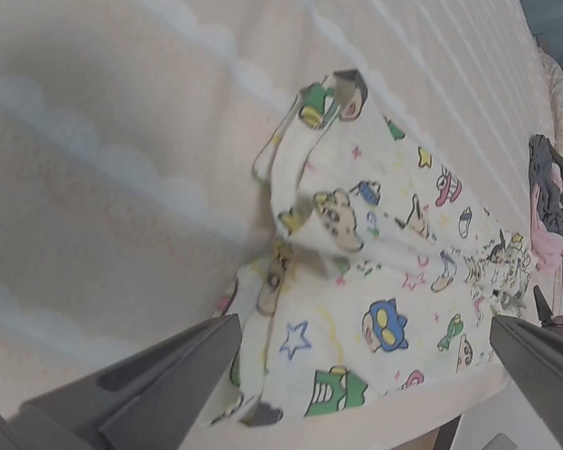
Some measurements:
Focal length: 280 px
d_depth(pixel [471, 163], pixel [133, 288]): 17.6 centimeters
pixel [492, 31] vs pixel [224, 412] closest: Pixel [224, 412]
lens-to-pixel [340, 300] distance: 16.2 centimeters
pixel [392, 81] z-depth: 20.6 centimeters
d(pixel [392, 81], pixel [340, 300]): 18.6 centimeters
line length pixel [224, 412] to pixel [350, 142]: 16.2 centimeters
